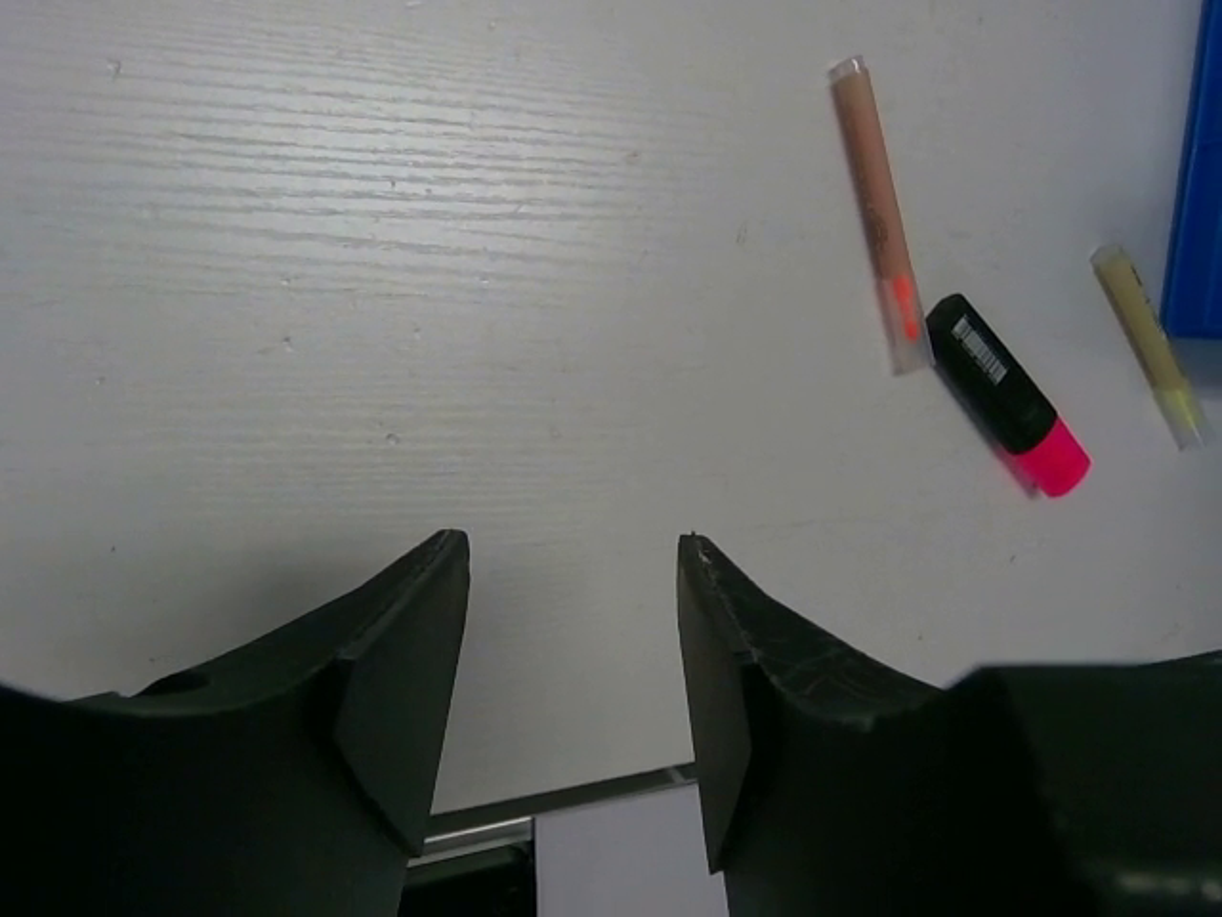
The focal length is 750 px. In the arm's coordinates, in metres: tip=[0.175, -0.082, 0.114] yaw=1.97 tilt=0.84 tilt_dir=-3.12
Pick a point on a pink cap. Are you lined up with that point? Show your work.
Pink cap: at (1058, 463)
Spot straight below the gripper: (461, 480)
Gap right in the picture: about 0.255 m
Gap up in the picture: about -0.003 m
Picture right, in the arm's axes = (cos(yaw), sin(yaw)) = (cos(1.97), sin(1.97)) = (-0.389, 0.921)
Picture up, in the arm's axes = (-sin(yaw), cos(yaw)) = (-0.921, -0.389)
Move = gap right * picture right + gap up * picture up = 0.255 * (-0.389, 0.921) + (-0.003) * (-0.921, -0.389) = (-0.096, 0.236) m
New position = tip + move = (0.175, -0.082) + (-0.096, 0.236) = (0.079, 0.154) m
Length of the move = sqrt((-0.096)^2 + 0.236^2) = 0.255 m
Lined up (within 0.02 m)? 0.255 >= 0.02, so no
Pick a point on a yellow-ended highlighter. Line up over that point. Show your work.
Yellow-ended highlighter: at (1114, 266)
Spot straight below the gripper: (461, 480)
Gap right in the picture: about 0.289 m
Gap up in the picture: about 0.082 m
Picture right, in the arm's axes = (cos(yaw), sin(yaw)) = (cos(1.97), sin(1.97)) = (-0.389, 0.921)
Picture up, in the arm's axes = (-sin(yaw), cos(yaw)) = (-0.921, -0.389)
Move = gap right * picture right + gap up * picture up = 0.289 * (-0.389, 0.921) + 0.082 * (-0.921, -0.389) = (-0.188, 0.234) m
New position = tip + move = (0.175, -0.082) + (-0.188, 0.234) = (-0.013, 0.152) m
Length of the move = sqrt((-0.188)^2 + 0.234^2) = 0.300 m
Lined up already (within 0.02 m)? 0.300 >= 0.02, so no
